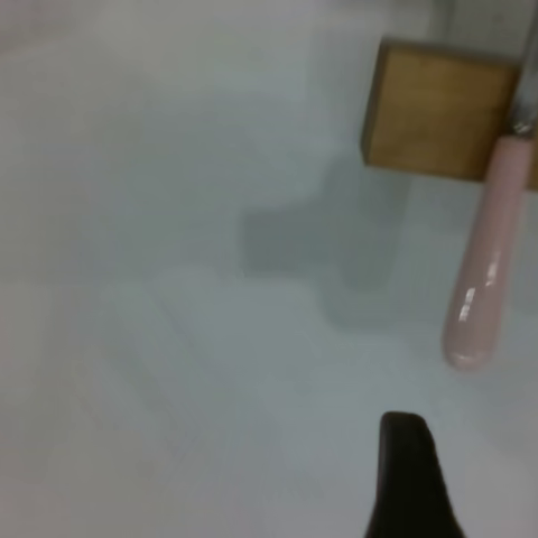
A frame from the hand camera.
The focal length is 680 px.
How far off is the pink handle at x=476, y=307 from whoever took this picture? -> 179 mm.
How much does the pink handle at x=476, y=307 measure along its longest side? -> 62 mm.
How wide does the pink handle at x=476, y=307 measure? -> 11 mm.
